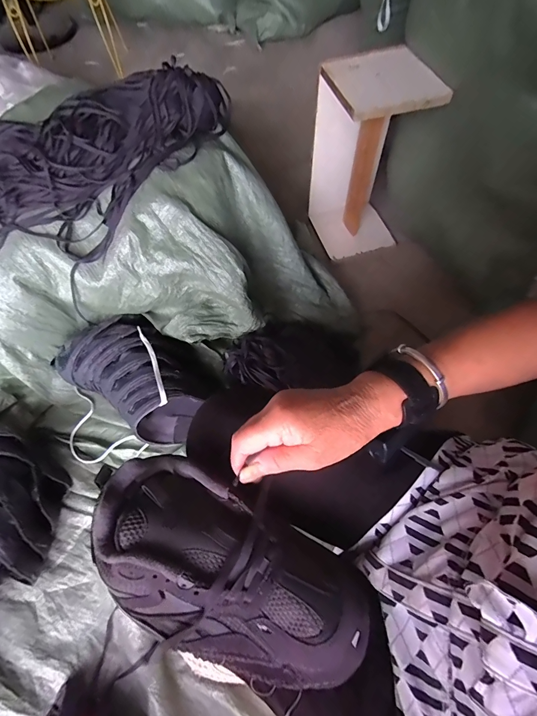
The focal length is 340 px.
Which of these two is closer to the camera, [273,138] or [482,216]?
[482,216]

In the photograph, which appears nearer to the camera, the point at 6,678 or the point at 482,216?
the point at 6,678

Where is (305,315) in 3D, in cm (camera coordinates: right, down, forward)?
(10.1, -11.4, 91.6)

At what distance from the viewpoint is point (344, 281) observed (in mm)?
1045

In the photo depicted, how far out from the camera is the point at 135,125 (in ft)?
2.158

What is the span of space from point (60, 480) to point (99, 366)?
0.246m

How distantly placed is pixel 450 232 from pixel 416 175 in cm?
18.1

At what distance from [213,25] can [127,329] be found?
203.2 cm

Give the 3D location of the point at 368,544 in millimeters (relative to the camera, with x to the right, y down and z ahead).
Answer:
(102, 190, 344)

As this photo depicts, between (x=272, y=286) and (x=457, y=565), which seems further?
(x=272, y=286)

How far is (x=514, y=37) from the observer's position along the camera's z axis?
57.1cm

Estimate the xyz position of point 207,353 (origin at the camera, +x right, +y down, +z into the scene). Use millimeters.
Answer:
(-149, -10, 821)

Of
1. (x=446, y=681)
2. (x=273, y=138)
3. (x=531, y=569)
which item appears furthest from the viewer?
(x=273, y=138)

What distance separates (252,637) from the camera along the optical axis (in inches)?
10.42

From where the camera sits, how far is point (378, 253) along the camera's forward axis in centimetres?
99.7

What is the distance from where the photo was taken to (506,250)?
725 mm

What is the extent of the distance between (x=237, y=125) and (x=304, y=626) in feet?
6.666

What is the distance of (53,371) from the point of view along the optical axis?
78.9 centimetres

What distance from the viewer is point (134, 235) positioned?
0.637 meters

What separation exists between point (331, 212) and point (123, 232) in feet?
2.263

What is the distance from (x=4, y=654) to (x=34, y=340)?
0.582 meters

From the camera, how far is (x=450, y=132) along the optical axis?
726mm

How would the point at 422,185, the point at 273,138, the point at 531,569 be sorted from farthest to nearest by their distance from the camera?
1. the point at 273,138
2. the point at 422,185
3. the point at 531,569
